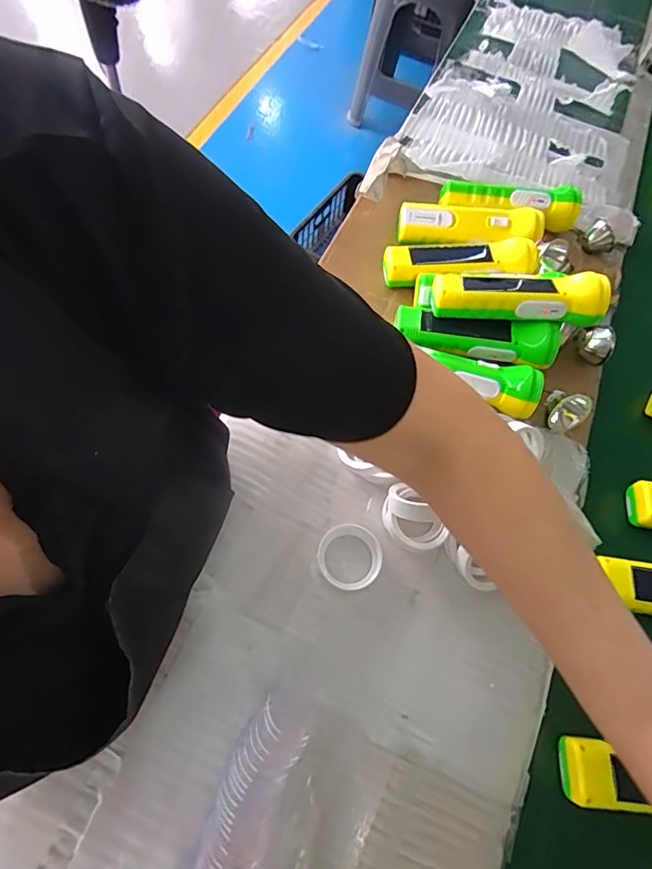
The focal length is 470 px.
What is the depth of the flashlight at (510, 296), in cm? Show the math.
Opposite edges: (430, 299), (611, 299)
Real size ~ 18.0 cm
Size in the image = 611 - 430 = 181 px
Depth = focal length * real size / size in the image = 470 * 18.0 / 181 = 46.7 cm
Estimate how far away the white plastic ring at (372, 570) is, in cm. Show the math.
Opposite edges: (349, 524), (349, 592)
Real size ~ 5.9 cm
Size in the image = 592 - 524 = 68 px
Depth = focal length * real size / size in the image = 470 * 5.9 / 68 = 40.8 cm
